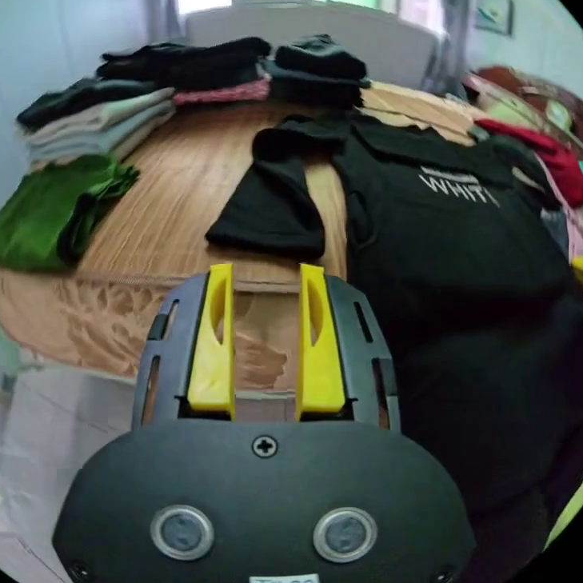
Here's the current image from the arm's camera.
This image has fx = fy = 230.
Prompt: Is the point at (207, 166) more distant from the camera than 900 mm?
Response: No.

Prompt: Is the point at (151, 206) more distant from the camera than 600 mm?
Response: No.

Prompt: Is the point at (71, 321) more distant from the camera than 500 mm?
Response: No.

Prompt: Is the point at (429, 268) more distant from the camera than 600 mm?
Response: No.

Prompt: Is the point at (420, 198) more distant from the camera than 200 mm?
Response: Yes.

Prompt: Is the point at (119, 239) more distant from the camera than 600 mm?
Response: No.

